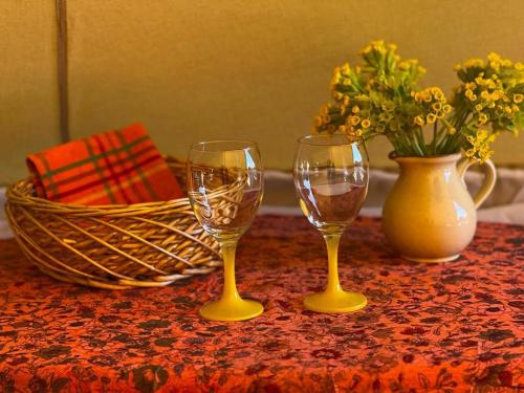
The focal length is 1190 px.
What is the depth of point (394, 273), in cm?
117.7
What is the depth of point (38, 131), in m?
1.440
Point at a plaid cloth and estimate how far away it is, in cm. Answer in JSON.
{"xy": [105, 170], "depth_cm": 130.9}
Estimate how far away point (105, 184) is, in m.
1.302
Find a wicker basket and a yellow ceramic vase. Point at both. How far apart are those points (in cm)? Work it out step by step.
Wicker basket: pixel (112, 238), depth ≈ 113.3 cm
Yellow ceramic vase: pixel (433, 208), depth ≈ 118.6 cm
Gap in the image plane ≈ 31.3 cm
Depth gap = 118.6 - 113.3 = 5.3 cm
Straight-line distance = √(gap in the image plane² + depth gap²) = √(31.3² + 5.3²) = 31.7 cm
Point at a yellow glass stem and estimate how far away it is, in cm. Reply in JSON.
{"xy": [231, 293], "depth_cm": 109.8}
